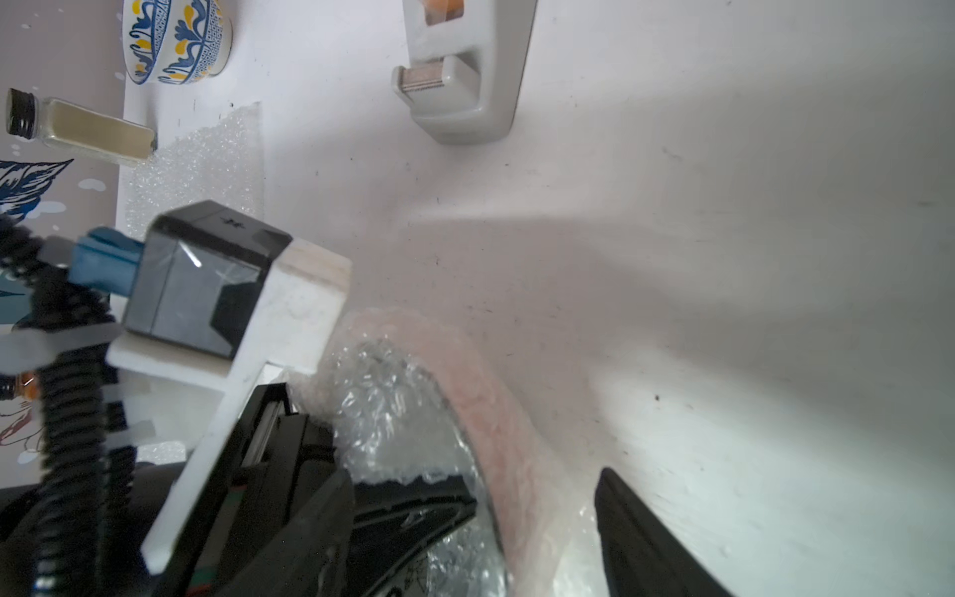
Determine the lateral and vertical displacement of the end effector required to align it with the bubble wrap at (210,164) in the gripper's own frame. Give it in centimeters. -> left 26.2 cm / up 4.9 cm
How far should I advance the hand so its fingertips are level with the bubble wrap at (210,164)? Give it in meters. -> ~0.282 m
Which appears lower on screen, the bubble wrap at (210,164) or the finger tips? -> the finger tips
